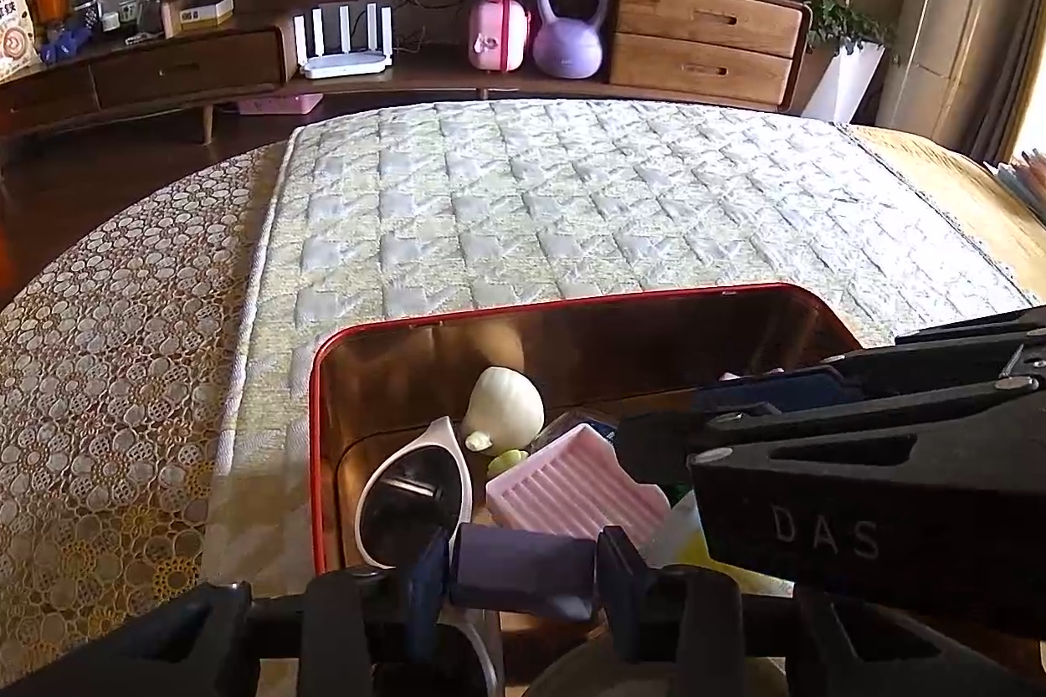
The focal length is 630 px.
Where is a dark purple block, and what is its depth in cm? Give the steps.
Pixel: (499, 567)
Edge pixels: (519, 611), (529, 532)
Size in pixels = sqrt((529 - 519)^2 + (611 - 532)^2) = 80 px
True size ≈ 1.7 cm
Distance from the camera = focal length * true size / size in pixels = 630 * 1.7 / 80 = 13.4 cm
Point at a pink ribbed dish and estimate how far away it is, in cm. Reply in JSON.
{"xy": [573, 489], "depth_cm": 18.2}
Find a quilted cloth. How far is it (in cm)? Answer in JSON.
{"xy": [457, 205], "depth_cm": 36.3}
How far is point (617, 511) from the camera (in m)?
0.177
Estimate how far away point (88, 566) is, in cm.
19.0
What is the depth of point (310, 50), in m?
1.472
